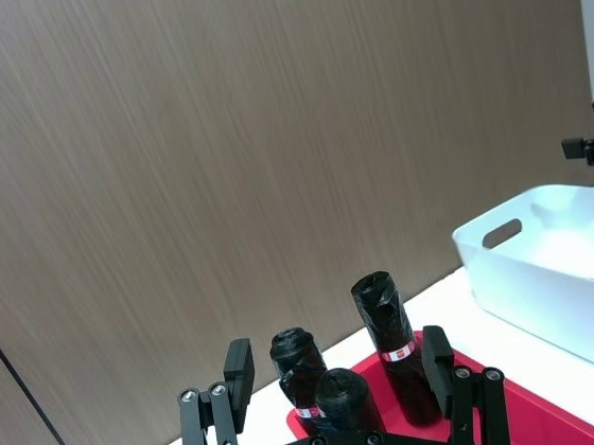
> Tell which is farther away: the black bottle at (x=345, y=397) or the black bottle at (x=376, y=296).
The black bottle at (x=376, y=296).
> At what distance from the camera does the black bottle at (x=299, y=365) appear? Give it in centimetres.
36.4 cm.
